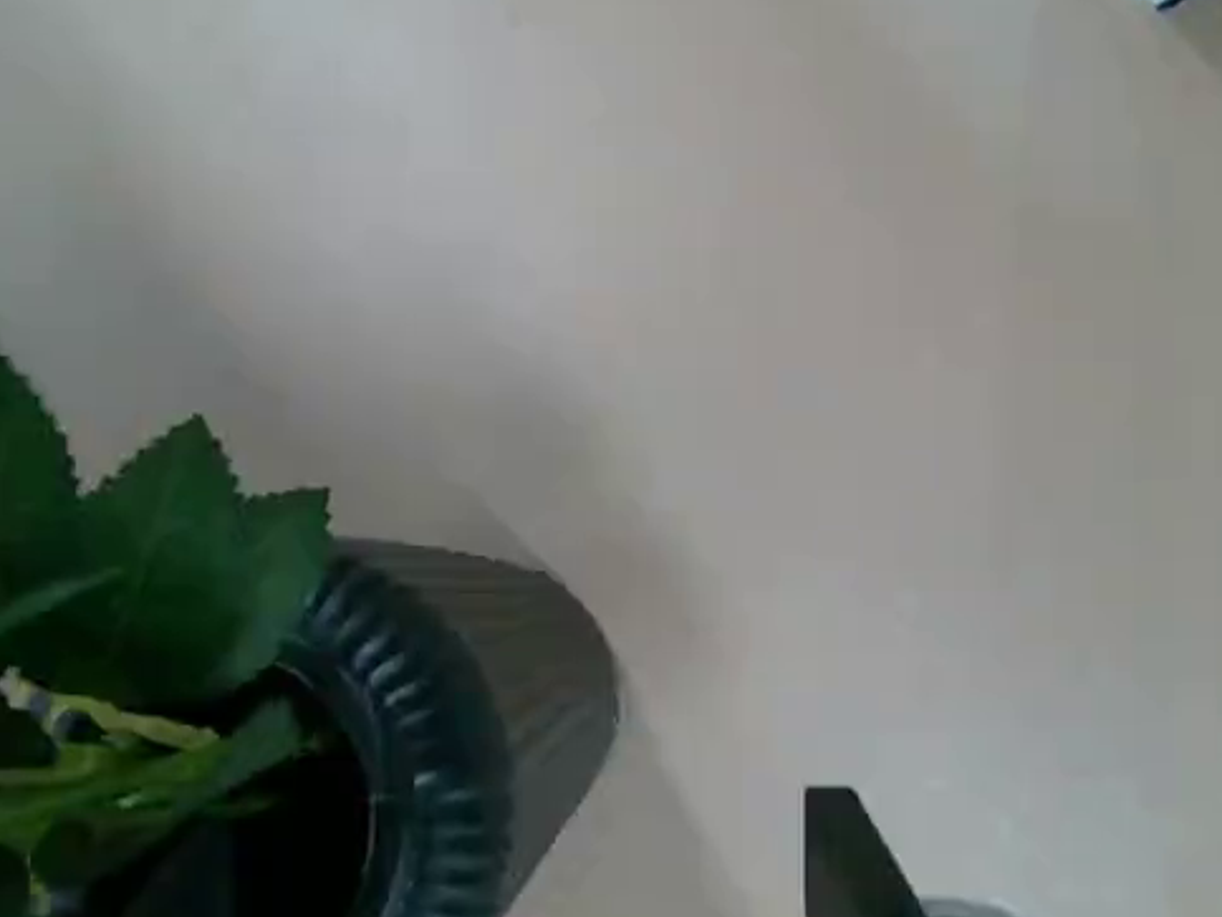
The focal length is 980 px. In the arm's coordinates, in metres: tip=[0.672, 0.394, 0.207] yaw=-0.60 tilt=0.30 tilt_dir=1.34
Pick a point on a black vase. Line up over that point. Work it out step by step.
Black vase: pixel (460, 670)
Where the gripper would land: (616, 700)
Gap right in the picture ≈ -0.017 m
Gap up in the picture ≈ 0.019 m
Picture right, in the arm's axes = (cos(yaw), sin(yaw)) = (cos(-0.60), sin(-0.60)) = (0.825, -0.565)
Picture up, in the arm's axes = (-sin(yaw), cos(yaw)) = (0.565, 0.825)
Move = gap right × picture right + gap up × picture up = -0.017 × (0.825, -0.565) + 0.019 × (0.565, 0.825) = (-0.003, 0.025) m
Goal = tip + move = (0.672, 0.394) + (-0.003, 0.025) = (0.669, 0.419) m
Distance to move = √((-0.003)² + 0.025²) = 0.025 m
Lined up before moving (within 0.02 m)? 0.025 ≥ 0.02, so no
